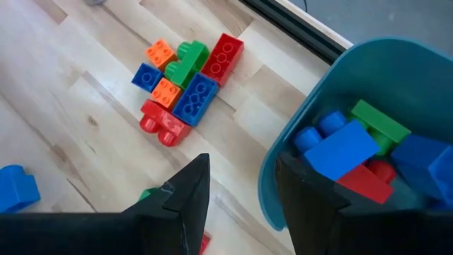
How wide is the small green block @ (369,114) where the fingers would close on it? Reply in plain English.
The physical width of the small green block @ (369,114) comes out to 1.9 cm.
What is the real-world size of the small green block @ (369,114) at its longest? Reply in plain English.
The estimated length of the small green block @ (369,114) is 6.1 cm.
Of the small green block @ (369,114) and the teal tub, which is a longer way from the camera? Reply in plain English.
Between the small green block @ (369,114) and the teal tub, the greater distance from the camera belongs to the small green block.
I want to know how far the teal tub @ (391,71) is from the small green block @ (369,114). Reply in plain English.
As the crow flies, the teal tub @ (391,71) to the small green block @ (369,114) is 5.8 cm.
